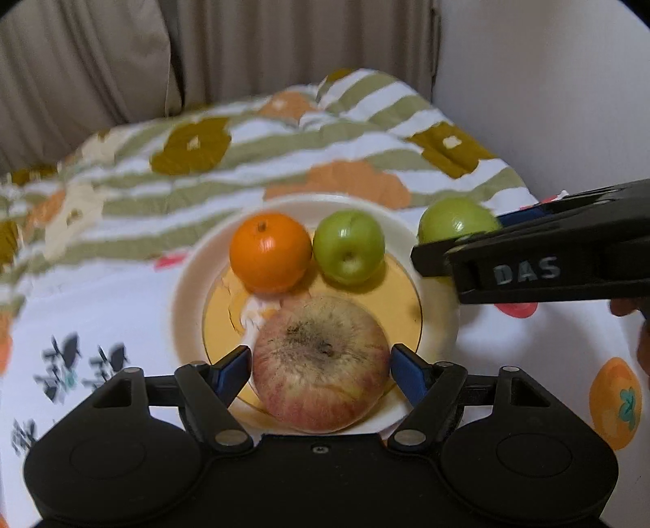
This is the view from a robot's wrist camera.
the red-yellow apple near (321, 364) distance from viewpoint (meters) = 0.119
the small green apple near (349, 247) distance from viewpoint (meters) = 0.207
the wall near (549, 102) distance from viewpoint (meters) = 0.554
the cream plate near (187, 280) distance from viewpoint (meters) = 0.214
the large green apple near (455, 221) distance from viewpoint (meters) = 0.150
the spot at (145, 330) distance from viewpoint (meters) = 0.224
